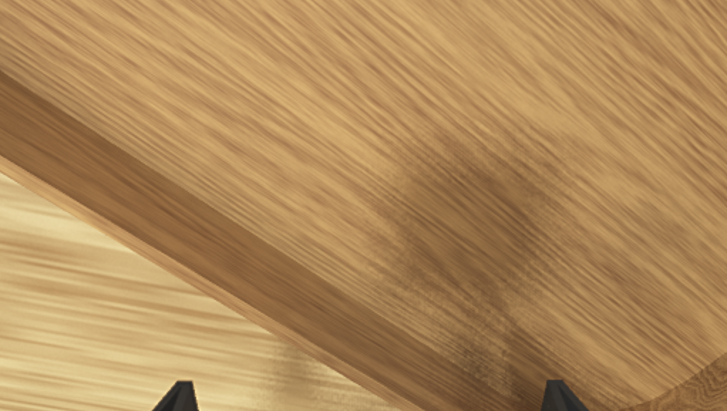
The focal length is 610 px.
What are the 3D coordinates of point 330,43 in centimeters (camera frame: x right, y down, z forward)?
(-0.9, -4.3, 16.5)

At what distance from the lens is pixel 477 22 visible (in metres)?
0.163

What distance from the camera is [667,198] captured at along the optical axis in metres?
0.186

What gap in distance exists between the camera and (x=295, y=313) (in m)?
0.174

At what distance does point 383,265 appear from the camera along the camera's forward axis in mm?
197

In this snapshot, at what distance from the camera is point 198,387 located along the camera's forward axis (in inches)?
8.83

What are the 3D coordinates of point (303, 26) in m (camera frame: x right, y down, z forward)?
(-0.016, -0.047, 0.163)

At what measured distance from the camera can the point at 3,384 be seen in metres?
0.224

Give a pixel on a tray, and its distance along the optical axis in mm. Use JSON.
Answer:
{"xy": [461, 128], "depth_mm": 176}

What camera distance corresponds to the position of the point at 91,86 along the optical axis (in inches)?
6.71

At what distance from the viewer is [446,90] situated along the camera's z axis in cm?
17.1
